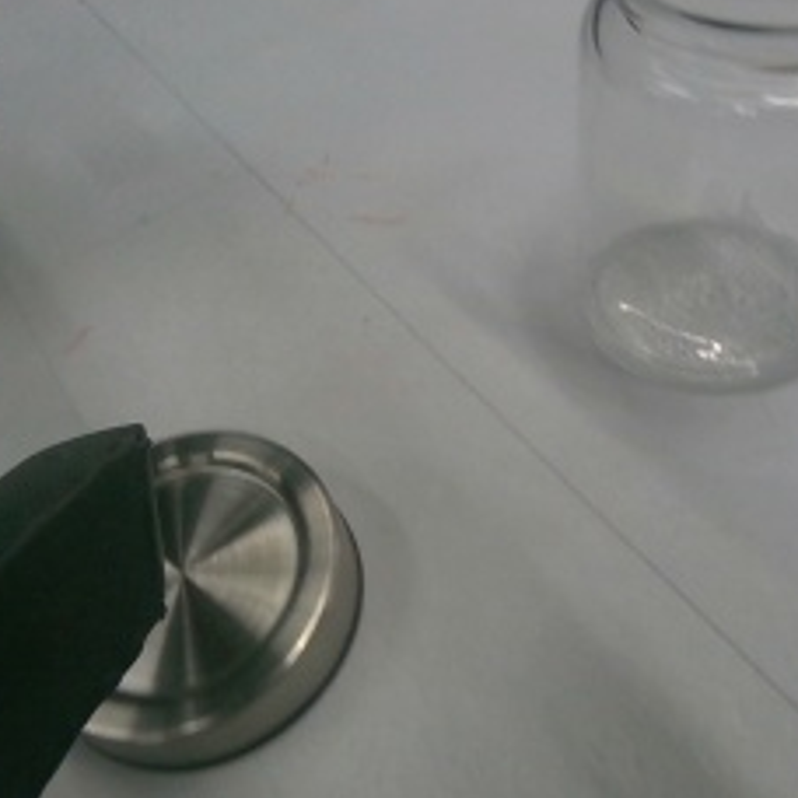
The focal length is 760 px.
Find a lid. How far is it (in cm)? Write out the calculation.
Location: (236, 593)
Opposite edges: (198, 767), (277, 447)
Size in the image = sqrt((277 - 198)**2 + (767 - 447)**2) = 330 px
Real size ~ 6.9 cm
Depth = focal length * real size / size in the image = 760 * 6.9 / 330 = 15.9 cm
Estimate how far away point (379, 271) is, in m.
0.24
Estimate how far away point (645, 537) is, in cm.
17.9
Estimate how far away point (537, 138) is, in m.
0.28
